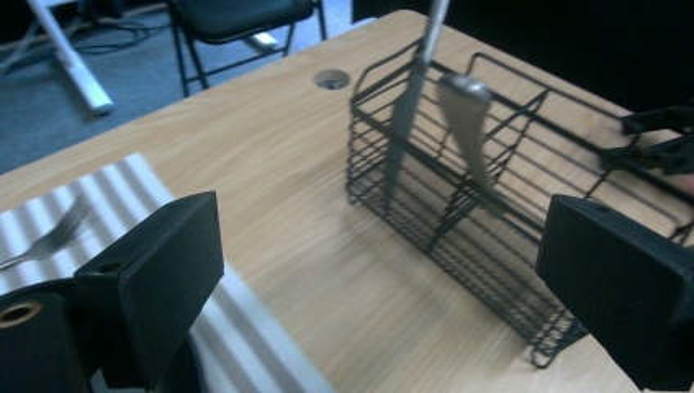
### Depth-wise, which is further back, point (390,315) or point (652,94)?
point (652,94)

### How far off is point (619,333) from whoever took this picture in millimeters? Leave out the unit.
70

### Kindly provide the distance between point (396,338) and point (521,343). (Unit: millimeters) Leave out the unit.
94

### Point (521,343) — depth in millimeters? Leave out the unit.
267

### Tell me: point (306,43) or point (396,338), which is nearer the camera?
point (396,338)

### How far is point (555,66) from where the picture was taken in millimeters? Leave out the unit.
1228

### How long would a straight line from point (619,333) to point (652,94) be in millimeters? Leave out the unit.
1353

